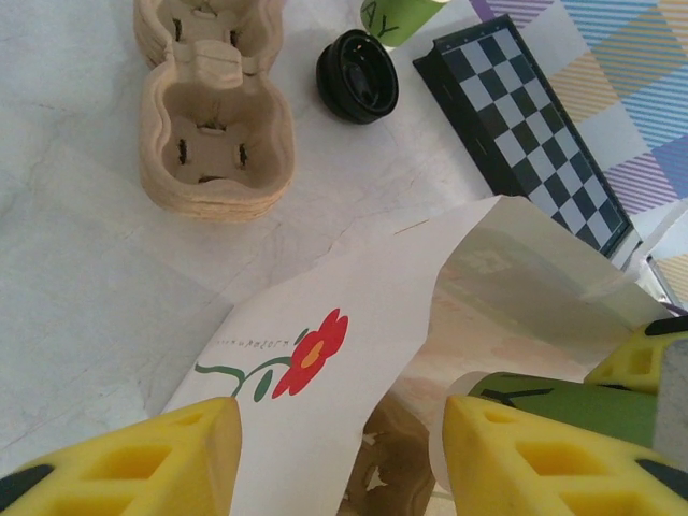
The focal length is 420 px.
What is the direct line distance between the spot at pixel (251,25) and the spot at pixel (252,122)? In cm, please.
Roughly 8.4 centimeters.
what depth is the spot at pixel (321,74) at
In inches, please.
Roughly 16.5 inches.
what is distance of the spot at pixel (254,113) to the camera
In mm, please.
Roughly 329 millimeters.
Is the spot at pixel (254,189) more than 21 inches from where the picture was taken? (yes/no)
No.
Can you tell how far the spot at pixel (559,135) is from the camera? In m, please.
Roughly 0.578 meters.
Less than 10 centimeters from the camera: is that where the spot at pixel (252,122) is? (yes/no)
No.
